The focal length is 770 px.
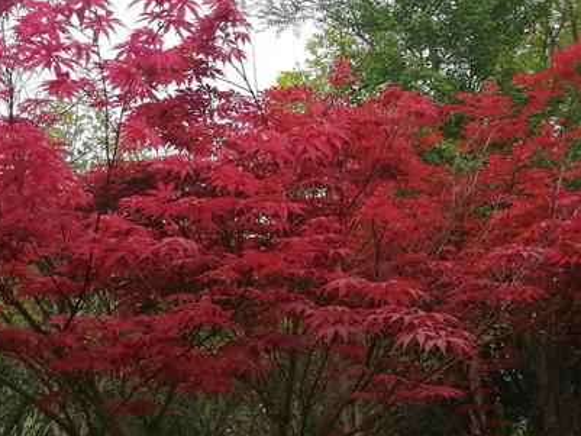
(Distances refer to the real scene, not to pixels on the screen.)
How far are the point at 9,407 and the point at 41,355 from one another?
1825cm

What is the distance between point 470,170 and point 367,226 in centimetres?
272

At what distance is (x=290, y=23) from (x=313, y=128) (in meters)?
12.0

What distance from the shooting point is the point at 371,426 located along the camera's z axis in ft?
20.1

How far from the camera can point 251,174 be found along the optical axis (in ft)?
17.0

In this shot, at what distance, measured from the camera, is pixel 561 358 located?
874cm

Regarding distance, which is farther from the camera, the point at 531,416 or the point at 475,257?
the point at 531,416

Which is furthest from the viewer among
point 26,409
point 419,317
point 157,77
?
point 26,409

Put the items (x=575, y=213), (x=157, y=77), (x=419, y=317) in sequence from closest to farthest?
1. (x=419, y=317)
2. (x=157, y=77)
3. (x=575, y=213)

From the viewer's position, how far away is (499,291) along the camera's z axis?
5585mm

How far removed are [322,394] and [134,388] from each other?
9.19 feet

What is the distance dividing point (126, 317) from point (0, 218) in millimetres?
1367

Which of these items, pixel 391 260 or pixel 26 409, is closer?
pixel 391 260

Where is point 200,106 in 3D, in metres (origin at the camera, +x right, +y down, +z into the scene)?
(-0.71, -0.89, 6.09)

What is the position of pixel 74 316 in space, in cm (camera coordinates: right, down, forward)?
(-161, 73, 581)

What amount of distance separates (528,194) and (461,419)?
3032mm

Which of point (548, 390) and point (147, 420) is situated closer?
point (147, 420)

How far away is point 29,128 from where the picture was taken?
15.7ft

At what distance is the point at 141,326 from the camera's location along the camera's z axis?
224 inches

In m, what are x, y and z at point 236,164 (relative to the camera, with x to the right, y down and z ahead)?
(-0.39, -0.39, 5.60)

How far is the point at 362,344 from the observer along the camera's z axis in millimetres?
6056

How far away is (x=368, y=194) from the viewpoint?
586cm

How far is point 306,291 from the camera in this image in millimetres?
5449
